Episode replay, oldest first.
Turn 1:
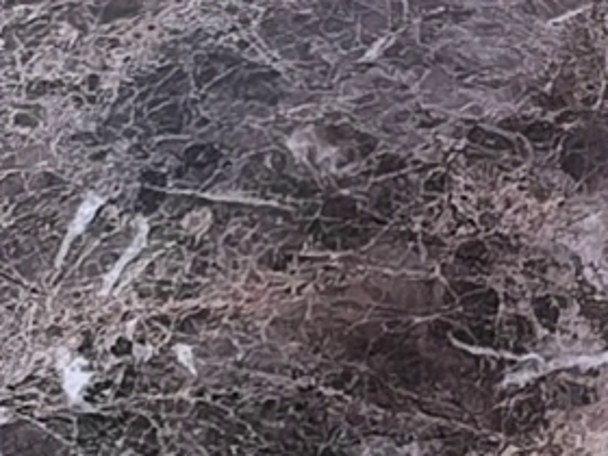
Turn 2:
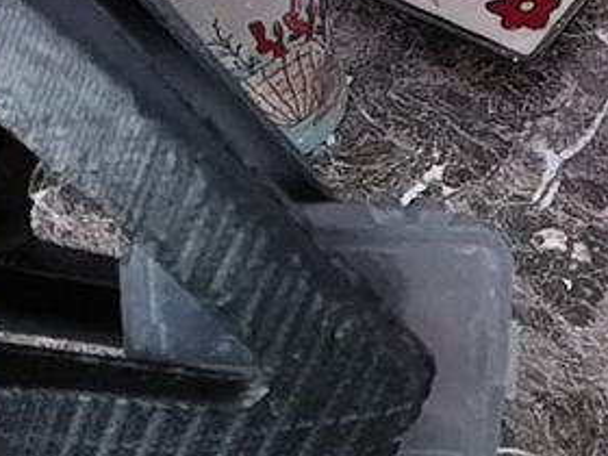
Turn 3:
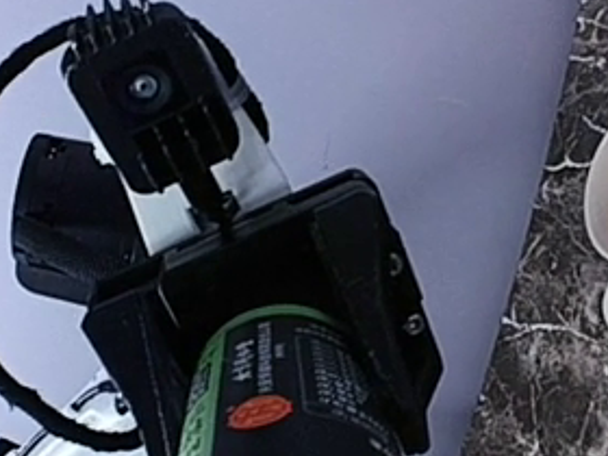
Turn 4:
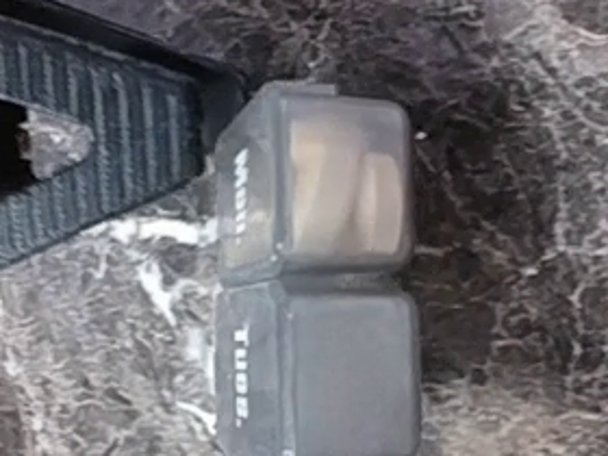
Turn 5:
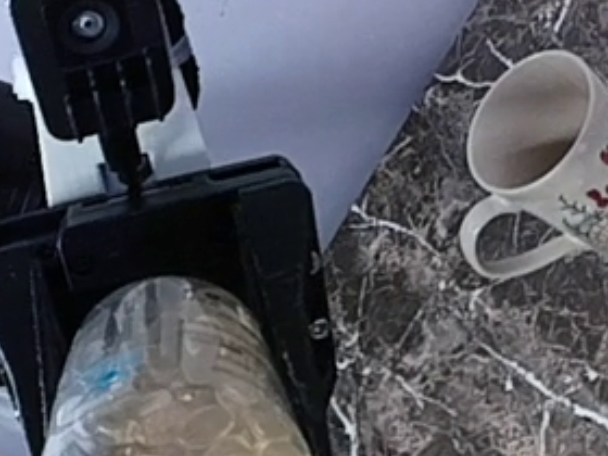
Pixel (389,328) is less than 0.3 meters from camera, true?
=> Nope
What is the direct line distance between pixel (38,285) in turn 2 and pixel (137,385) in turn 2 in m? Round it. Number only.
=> 0.05
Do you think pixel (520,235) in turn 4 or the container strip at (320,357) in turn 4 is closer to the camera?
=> container strip at (320,357) in turn 4
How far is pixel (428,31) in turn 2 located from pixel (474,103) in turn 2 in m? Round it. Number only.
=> 0.06
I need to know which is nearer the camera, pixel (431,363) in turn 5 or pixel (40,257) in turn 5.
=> pixel (40,257) in turn 5
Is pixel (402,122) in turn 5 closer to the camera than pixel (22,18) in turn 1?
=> Nope
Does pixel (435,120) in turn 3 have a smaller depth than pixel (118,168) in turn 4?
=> Nope
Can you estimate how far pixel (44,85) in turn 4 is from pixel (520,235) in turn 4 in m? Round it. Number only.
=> 0.08
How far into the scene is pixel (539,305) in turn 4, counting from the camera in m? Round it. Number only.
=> 0.12
